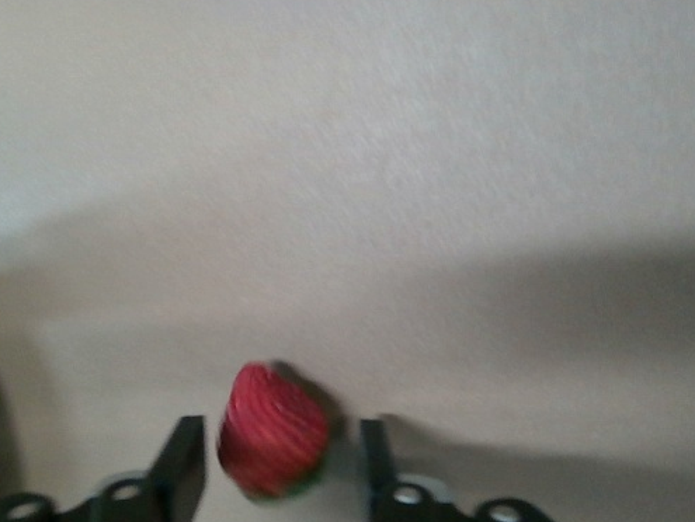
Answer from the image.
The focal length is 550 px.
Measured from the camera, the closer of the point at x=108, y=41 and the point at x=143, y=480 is the point at x=143, y=480.
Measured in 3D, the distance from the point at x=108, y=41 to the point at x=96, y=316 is 10.2 centimetres.
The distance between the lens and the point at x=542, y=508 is 15.0 centimetres.
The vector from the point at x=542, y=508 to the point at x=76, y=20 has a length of 22.1 centimetres.
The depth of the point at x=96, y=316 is 20.5 centimetres.
